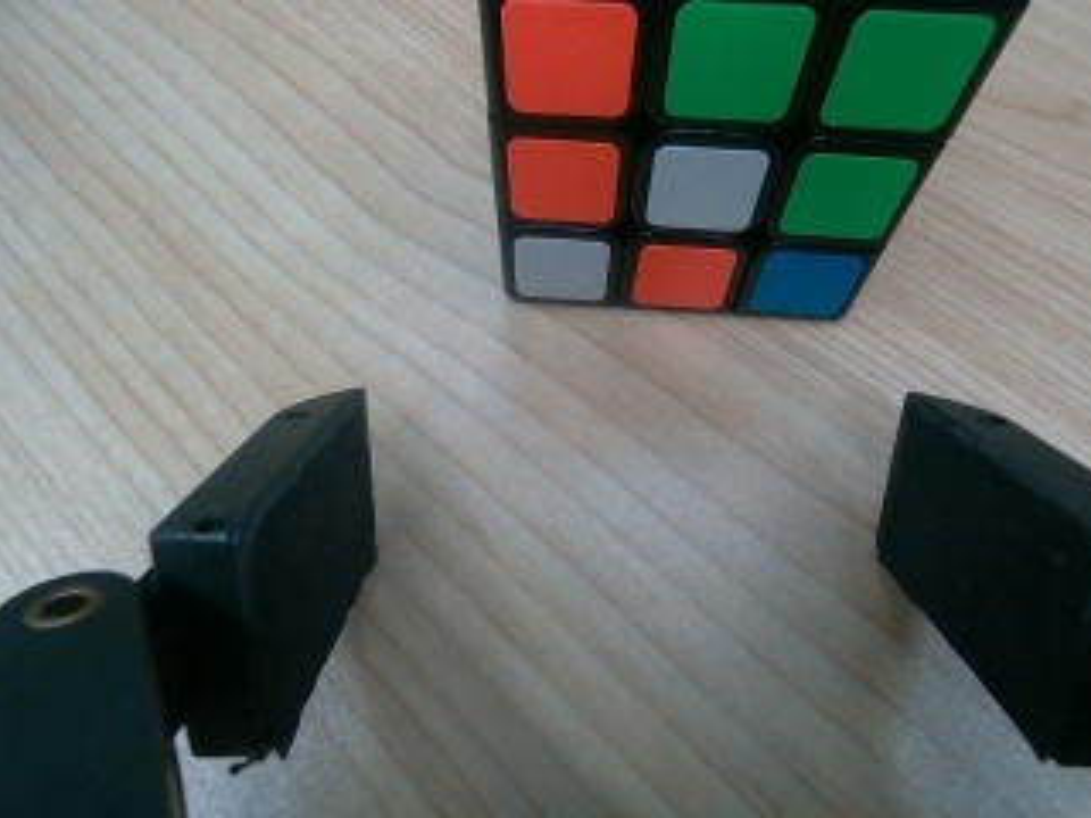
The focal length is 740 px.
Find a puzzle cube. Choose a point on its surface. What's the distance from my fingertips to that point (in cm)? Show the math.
Where the fingertips would meet: at (613, 451), depth ≈ 11.2 cm
Puzzle cube: at (744, 155), depth ≈ 9.2 cm
Ahead = object depth - fingertip depth = 9.2 - 11.2 = -2.0 cm
Right of the fingertips ≈ 1.5 cm
Down from the fingertips ≈ -3.8 cm
Straight-line distance = √(ahead² + right² + down²) = √((-2.0)² + 1.5² + (-3.8)²) = 4.5 cm
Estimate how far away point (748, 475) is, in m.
0.11
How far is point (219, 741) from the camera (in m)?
0.06
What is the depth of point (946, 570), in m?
0.08
